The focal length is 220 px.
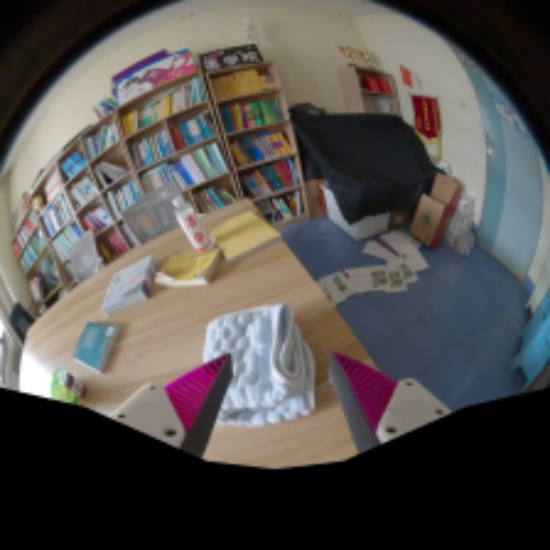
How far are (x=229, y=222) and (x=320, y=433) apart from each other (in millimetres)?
748

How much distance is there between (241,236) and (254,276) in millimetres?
192

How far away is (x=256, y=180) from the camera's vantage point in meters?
1.845

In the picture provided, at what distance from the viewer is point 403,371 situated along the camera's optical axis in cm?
86.5

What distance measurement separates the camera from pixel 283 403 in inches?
10.64

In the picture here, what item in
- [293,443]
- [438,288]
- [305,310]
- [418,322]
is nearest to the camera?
[293,443]

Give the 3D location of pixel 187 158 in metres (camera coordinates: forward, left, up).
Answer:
(1.509, 0.737, 0.979)

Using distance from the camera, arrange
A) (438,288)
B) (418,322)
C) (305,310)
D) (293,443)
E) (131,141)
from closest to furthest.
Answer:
1. (293,443)
2. (305,310)
3. (418,322)
4. (438,288)
5. (131,141)

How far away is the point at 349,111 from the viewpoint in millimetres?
1748

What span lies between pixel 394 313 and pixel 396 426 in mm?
1278

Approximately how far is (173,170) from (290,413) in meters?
1.919

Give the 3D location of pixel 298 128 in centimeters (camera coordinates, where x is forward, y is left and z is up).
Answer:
(150.4, -19.4, 123.0)

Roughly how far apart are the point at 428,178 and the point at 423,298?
1.136 m

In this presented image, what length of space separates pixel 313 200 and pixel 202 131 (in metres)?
1.261

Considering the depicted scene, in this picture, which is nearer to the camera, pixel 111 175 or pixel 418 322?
pixel 418 322

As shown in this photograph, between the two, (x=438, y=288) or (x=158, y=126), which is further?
(x=158, y=126)

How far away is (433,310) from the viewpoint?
3.443 feet

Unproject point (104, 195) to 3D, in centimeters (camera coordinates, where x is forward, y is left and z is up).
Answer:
(137.3, 156.4, 72.6)

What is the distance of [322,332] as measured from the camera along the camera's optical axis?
0.391 m

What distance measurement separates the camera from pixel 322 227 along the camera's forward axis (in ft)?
6.547

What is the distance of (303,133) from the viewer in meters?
1.504

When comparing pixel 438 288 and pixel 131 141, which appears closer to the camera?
pixel 438 288

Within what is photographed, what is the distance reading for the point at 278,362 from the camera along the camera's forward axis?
265mm
